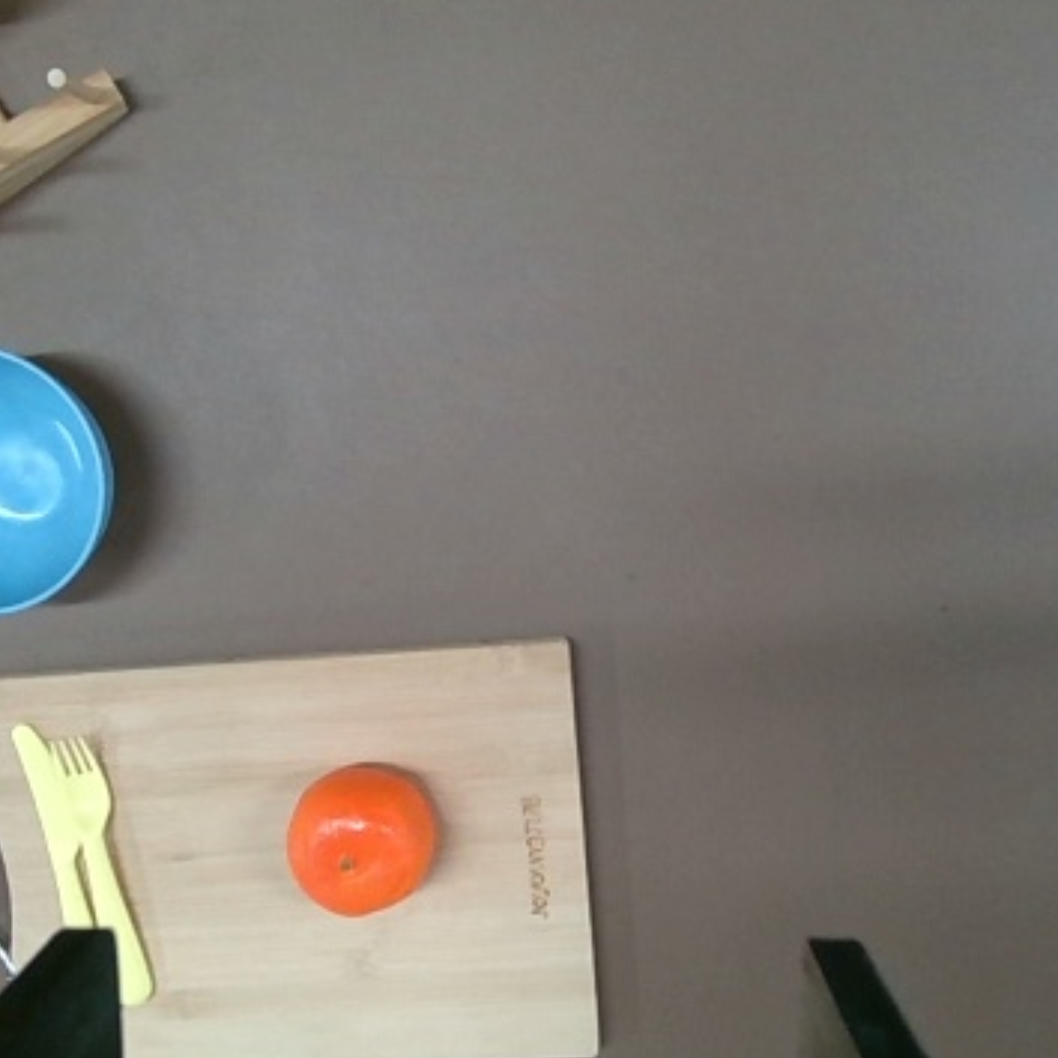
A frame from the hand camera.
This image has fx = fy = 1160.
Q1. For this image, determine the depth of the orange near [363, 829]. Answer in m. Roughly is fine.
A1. 0.57

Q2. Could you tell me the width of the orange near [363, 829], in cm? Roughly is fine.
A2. 7

